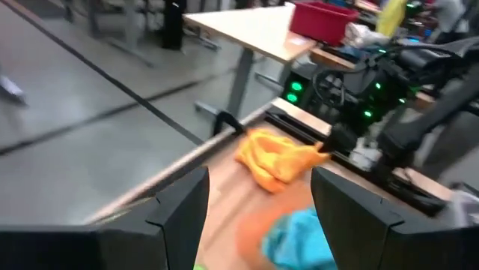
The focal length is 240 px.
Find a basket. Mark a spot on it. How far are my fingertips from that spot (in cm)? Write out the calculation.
Where the fingertips would meet: pixel (263, 179), depth ≈ 11.0 cm
Basket: pixel (319, 19), depth ≈ 176.8 cm
Ahead = object depth - fingertip depth = 176.8 - 11.0 = 165.8 cm
Right of the fingertips ≈ 56.9 cm
Down from the fingertips ≈ -87.7 cm
Total distance = sqrt(ahead^2 + right^2 + down^2) = sqrt(165.8^2 + 56.9^2 + (-87.7)^2) = 196.0 cm
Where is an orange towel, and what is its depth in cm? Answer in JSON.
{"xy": [277, 160], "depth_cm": 60.7}
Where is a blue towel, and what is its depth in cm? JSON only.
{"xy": [295, 247], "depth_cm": 34.2}
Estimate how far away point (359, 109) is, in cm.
46.8
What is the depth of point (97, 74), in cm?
233.2
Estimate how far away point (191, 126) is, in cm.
207.5
